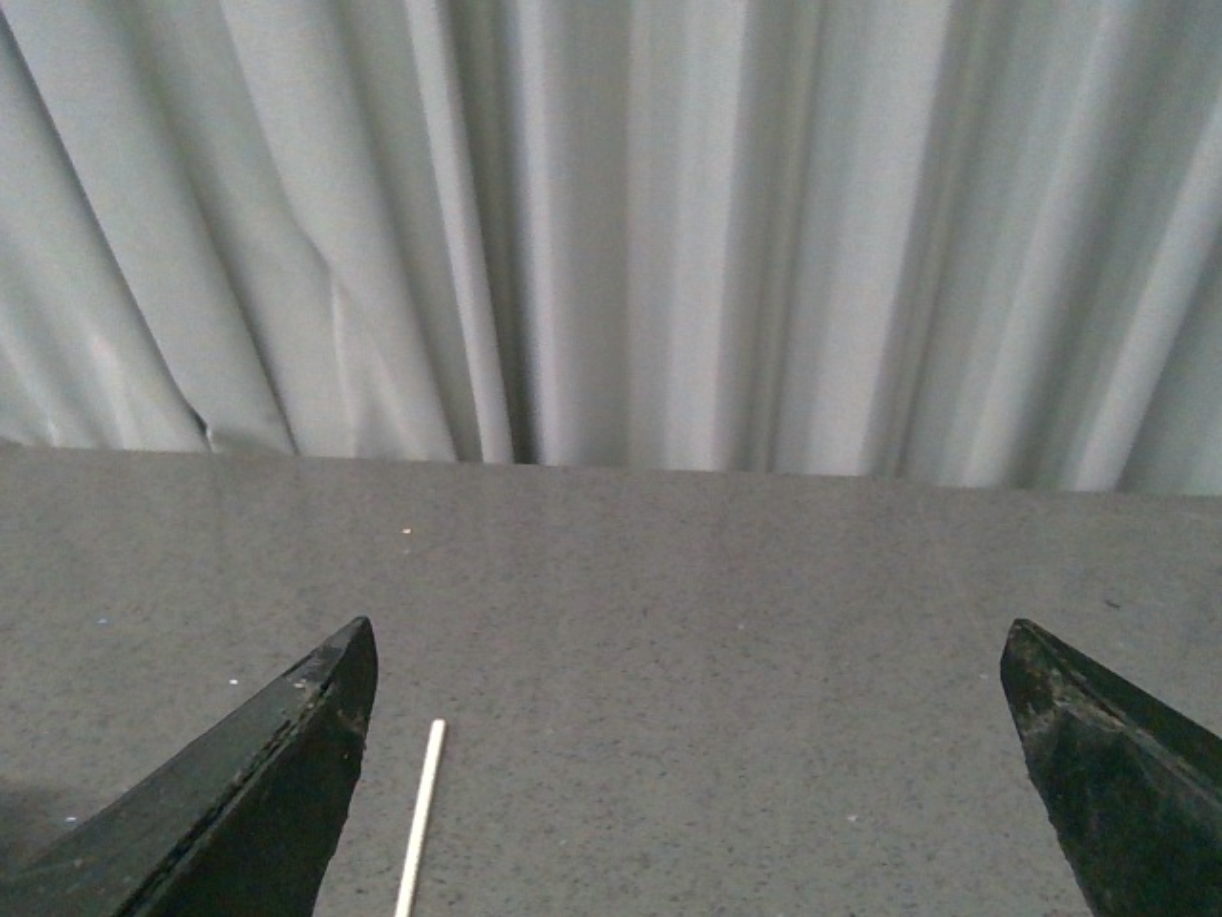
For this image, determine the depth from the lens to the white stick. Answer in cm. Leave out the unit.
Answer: 37.1
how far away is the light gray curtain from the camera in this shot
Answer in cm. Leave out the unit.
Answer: 62.5
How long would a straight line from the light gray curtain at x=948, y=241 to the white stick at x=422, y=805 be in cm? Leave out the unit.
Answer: 57.1
